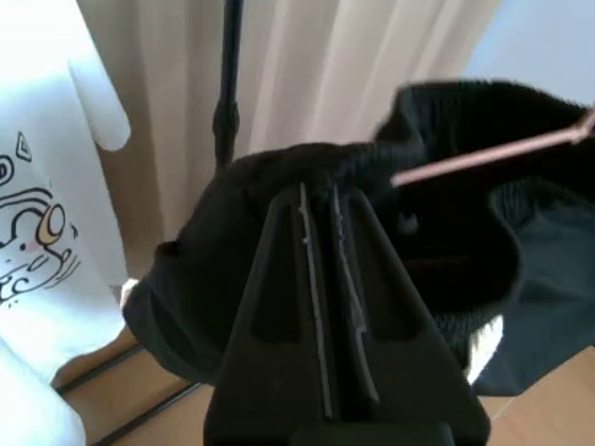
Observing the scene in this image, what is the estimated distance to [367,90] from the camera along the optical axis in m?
1.182

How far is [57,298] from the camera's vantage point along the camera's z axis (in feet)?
2.176

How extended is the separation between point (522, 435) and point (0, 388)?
48.53 inches

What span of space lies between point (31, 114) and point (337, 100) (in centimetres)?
76.0

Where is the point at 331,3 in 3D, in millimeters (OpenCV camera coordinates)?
(60, -394, 839)

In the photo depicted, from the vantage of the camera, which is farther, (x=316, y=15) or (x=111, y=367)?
(x=111, y=367)

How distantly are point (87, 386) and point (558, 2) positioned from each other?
57.82 inches

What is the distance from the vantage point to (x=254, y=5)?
2.433 ft

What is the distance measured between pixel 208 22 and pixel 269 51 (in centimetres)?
11.7

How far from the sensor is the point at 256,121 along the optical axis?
0.966 metres

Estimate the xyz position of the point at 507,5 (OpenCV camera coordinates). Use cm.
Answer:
(55.2, -57.5, 124.2)

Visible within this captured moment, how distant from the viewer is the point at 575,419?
128.9cm

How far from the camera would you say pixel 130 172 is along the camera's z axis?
86.2 centimetres

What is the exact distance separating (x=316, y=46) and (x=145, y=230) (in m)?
0.534

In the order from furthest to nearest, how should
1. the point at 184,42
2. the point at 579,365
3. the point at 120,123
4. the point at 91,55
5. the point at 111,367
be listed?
the point at 579,365
the point at 111,367
the point at 184,42
the point at 120,123
the point at 91,55

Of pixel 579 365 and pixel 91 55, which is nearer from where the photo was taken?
pixel 91 55

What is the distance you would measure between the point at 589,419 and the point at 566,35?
39.79 inches

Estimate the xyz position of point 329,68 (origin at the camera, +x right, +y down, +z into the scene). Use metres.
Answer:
(0.068, -0.326, 0.988)

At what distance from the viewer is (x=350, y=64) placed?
40.73 inches

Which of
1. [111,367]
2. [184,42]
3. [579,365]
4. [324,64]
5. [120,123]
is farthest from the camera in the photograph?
[579,365]

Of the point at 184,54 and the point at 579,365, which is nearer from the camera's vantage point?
the point at 184,54

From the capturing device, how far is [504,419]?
1.262 m

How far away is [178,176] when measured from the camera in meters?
1.068
